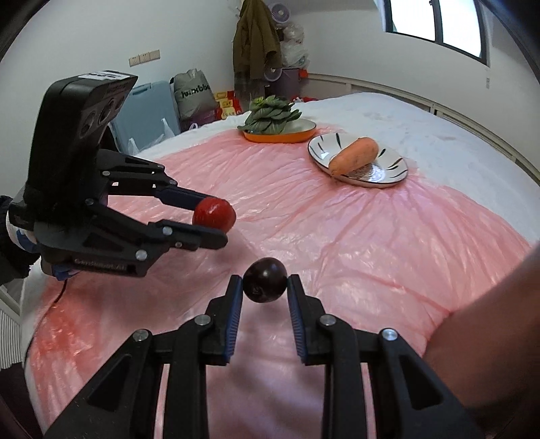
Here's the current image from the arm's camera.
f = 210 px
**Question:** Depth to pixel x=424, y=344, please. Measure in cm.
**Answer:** roughly 12.5 cm

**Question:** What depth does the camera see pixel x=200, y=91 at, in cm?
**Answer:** roughly 121.6 cm

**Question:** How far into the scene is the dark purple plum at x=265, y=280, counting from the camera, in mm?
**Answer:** roughly 113 mm

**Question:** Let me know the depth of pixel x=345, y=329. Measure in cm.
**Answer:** roughly 7.0 cm

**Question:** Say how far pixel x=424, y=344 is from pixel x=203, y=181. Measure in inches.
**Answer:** roughly 13.3 in

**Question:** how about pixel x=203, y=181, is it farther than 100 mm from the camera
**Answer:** yes

